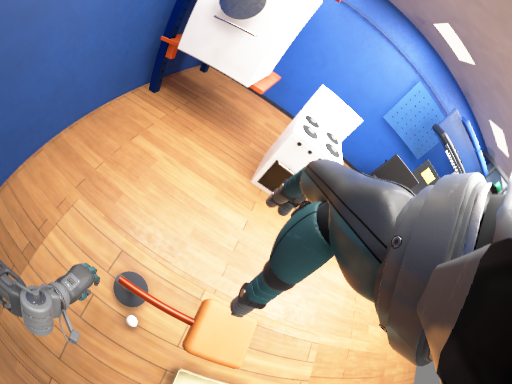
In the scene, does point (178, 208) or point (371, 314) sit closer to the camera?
point (178, 208)

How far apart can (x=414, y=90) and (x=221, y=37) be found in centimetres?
344.4

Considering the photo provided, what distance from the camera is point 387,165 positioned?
82.83 inches

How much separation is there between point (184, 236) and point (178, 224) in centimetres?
11.8

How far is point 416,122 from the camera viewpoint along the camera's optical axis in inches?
111.91

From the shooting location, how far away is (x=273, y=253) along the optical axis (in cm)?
10.2

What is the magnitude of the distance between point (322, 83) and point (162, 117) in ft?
9.335

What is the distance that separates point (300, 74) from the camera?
3.202 meters

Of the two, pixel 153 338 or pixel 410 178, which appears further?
pixel 410 178

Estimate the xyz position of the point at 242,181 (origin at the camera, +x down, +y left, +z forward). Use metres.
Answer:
(-0.119, 0.153, 2.239)

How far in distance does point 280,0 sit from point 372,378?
435.9 cm

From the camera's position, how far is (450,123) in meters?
2.093

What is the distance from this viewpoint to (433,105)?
2458 mm

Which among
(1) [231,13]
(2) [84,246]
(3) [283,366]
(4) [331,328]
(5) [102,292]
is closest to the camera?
(5) [102,292]

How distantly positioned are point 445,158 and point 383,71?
2516 mm

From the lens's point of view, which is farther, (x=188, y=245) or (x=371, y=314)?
(x=371, y=314)

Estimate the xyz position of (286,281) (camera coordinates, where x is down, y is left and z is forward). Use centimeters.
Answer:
(4.9, -1.7, 9.9)

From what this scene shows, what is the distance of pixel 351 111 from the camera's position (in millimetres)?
1898

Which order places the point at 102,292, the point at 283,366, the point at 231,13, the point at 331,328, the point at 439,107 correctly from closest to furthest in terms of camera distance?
the point at 102,292 < the point at 283,366 < the point at 231,13 < the point at 331,328 < the point at 439,107

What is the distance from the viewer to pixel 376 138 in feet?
11.456

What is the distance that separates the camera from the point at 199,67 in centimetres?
331.7

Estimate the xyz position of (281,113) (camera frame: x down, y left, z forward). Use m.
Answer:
(-1.595, -0.518, 3.784)

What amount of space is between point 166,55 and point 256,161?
185.6 cm
